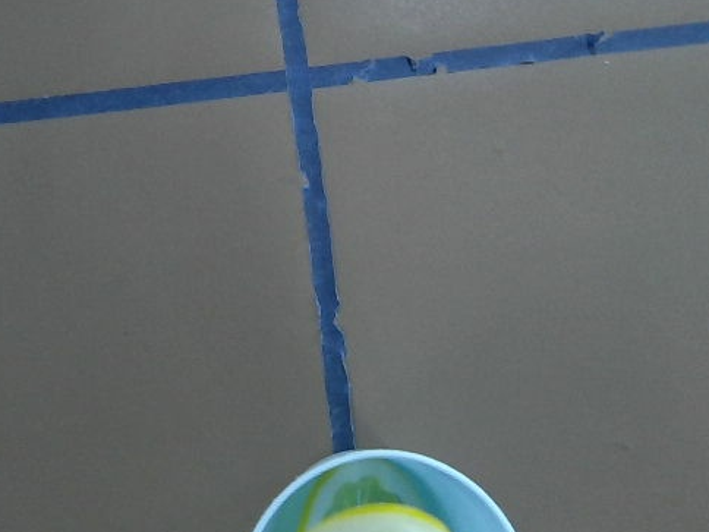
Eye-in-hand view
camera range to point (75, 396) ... 26 cm
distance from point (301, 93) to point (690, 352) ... 19 cm
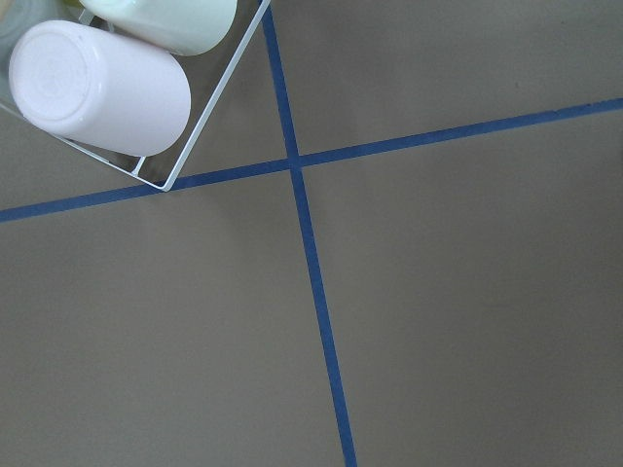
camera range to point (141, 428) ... 38 cm
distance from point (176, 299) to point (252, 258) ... 7 cm
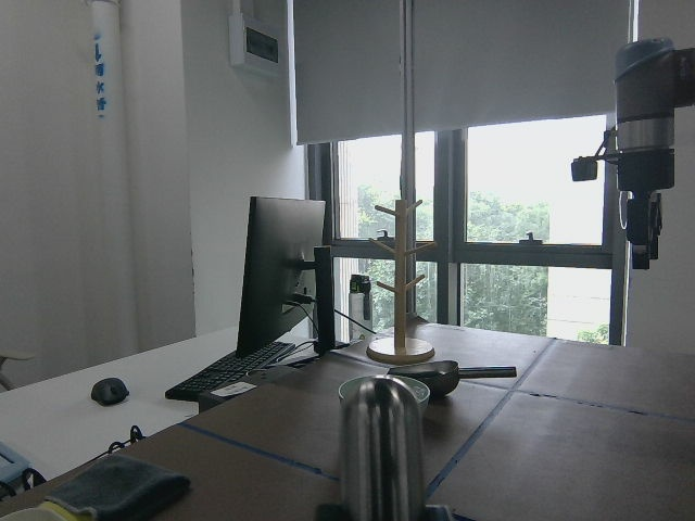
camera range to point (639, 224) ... 76 cm
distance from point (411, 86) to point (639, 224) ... 82 cm
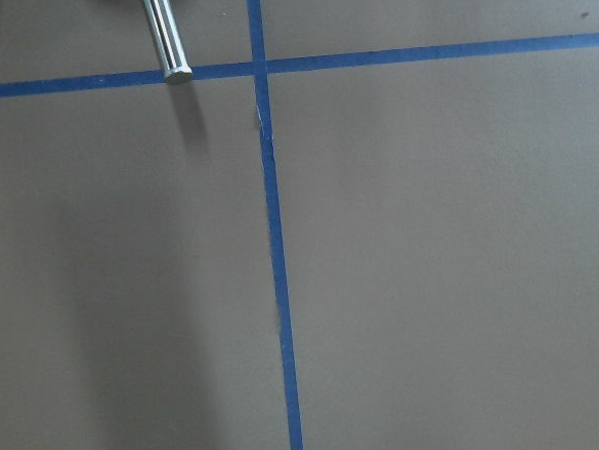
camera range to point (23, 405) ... 36 cm
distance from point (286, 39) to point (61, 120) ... 18 cm
